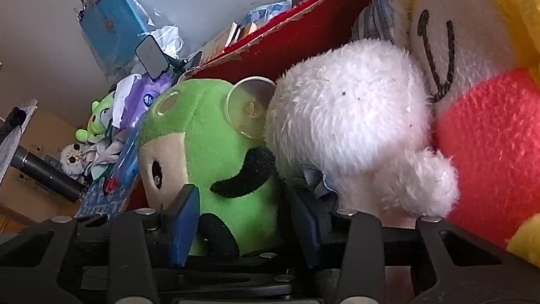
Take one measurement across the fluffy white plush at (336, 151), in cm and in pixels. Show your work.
Physical span: about 6.0 cm
Opposite edges: (280, 173), (430, 117)
Span in pixels = sqrt((430 - 280)^2 + (173 - 117)^2) = 160 px
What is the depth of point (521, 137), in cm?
9.2
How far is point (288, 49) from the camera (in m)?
0.262
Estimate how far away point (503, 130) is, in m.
0.099
